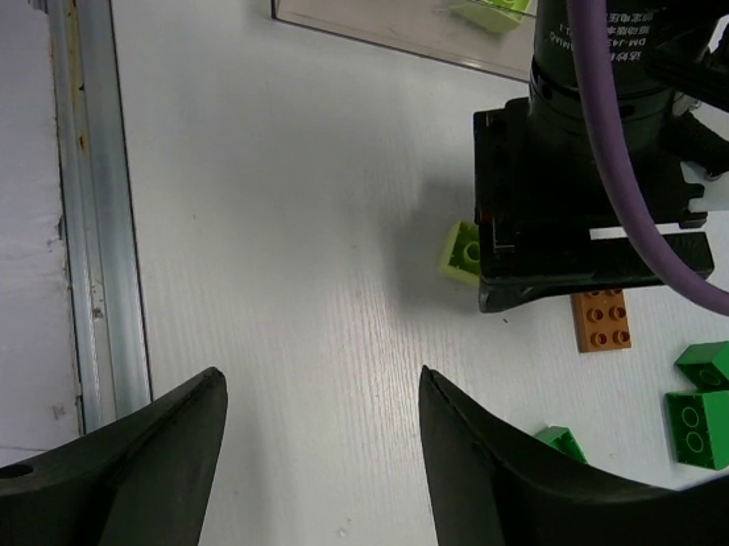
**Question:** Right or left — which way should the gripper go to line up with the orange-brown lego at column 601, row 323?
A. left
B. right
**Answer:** B

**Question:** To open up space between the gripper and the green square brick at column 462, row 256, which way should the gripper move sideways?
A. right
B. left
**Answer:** B

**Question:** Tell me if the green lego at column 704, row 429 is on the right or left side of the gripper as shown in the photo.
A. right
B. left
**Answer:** A

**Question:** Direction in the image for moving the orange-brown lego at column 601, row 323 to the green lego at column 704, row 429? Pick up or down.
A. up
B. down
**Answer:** B

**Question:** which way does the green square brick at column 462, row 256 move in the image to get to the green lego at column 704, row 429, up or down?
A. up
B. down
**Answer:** B

